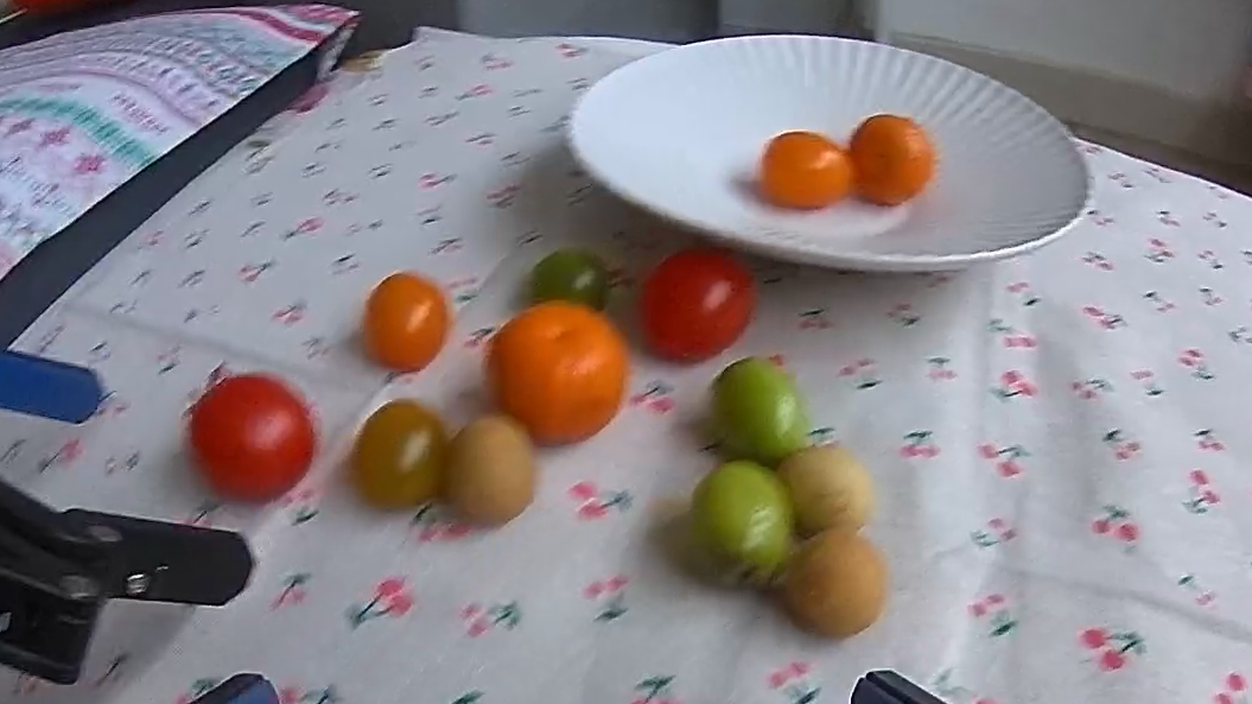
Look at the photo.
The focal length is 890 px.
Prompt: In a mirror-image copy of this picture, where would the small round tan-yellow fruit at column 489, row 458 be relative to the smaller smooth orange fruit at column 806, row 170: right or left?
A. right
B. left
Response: A

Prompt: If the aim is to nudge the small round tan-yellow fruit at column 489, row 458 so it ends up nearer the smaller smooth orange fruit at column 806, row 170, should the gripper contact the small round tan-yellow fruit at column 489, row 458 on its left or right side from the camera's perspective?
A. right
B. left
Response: B

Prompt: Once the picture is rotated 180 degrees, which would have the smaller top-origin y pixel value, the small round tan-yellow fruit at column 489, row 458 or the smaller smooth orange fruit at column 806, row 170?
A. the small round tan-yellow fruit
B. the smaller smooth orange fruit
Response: A

